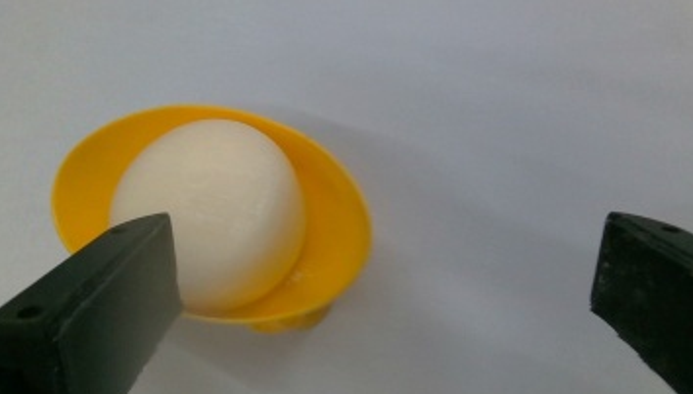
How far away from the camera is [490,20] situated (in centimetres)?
23.1

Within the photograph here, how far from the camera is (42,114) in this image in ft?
0.860

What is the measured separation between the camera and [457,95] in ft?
0.706

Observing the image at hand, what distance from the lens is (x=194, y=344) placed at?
0.185 metres

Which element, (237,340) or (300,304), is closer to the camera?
(300,304)

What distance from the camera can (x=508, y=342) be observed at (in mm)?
164

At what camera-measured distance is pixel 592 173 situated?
18.6 centimetres

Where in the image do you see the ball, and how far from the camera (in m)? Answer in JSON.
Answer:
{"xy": [214, 200], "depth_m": 0.147}

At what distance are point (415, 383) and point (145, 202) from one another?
121mm

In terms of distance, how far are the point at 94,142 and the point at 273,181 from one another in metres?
0.081

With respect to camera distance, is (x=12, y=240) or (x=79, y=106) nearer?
(x=12, y=240)

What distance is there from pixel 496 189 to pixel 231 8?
0.199m

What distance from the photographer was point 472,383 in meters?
0.161

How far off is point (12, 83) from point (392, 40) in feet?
0.824

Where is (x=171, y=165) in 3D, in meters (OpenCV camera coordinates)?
(-0.063, -0.011, 0.152)

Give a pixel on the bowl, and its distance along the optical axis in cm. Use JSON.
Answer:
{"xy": [341, 208], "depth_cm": 16.0}

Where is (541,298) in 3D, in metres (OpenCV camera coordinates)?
(0.077, 0.041, 0.169)

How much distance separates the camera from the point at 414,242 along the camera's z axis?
7.39 inches

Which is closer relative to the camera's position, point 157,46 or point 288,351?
point 288,351
